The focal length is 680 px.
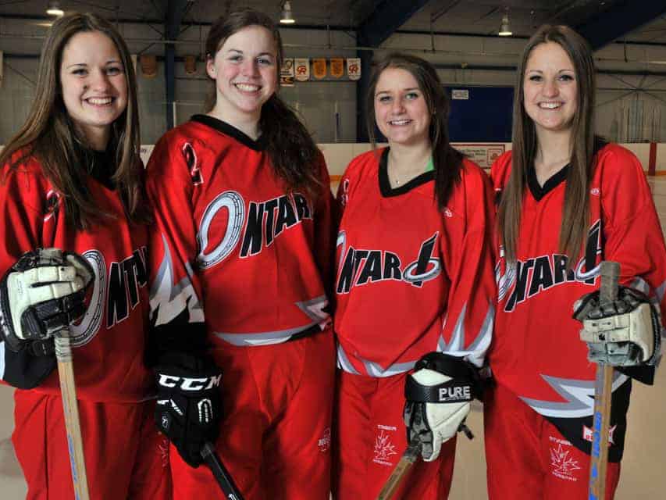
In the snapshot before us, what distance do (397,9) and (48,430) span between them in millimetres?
13440

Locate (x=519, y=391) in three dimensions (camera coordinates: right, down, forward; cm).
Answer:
(46, 35, 168)

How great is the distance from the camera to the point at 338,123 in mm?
15211

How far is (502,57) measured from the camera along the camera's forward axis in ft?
54.2

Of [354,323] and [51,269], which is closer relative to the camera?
[51,269]

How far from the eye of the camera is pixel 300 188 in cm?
177

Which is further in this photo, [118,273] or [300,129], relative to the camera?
[300,129]

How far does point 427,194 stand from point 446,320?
13.0 inches

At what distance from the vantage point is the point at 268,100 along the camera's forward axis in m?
1.86

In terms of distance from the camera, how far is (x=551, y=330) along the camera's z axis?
1.64 metres

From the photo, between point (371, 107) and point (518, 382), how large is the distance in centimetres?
87

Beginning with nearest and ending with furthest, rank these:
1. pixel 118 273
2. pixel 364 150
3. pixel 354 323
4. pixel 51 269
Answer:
pixel 51 269
pixel 118 273
pixel 354 323
pixel 364 150

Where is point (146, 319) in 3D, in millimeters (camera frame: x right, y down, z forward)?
(-446, 167, 1631)

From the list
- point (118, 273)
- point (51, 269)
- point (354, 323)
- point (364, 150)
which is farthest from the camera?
point (364, 150)

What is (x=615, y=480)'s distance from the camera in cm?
165

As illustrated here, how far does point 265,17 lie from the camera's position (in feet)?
5.65

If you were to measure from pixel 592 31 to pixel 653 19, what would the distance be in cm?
182

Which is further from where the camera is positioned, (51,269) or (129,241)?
(129,241)

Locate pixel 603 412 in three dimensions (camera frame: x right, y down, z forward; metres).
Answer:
(0.58, 0.35, 1.46)

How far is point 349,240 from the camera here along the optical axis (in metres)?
1.83

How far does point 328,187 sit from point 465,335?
57cm

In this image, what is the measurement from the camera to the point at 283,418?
1.75 metres

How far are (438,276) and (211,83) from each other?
31.1 inches
